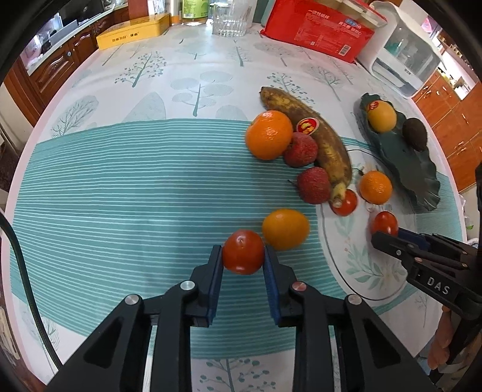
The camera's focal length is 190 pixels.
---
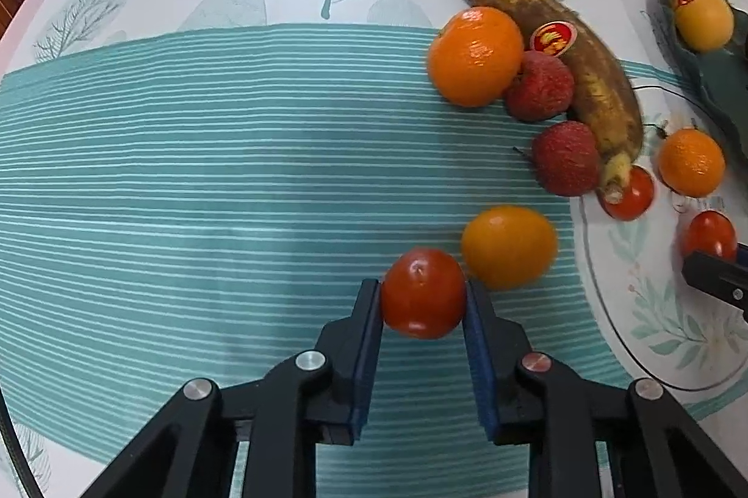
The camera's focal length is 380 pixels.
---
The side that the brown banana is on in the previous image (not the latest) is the right.
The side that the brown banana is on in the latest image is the right.
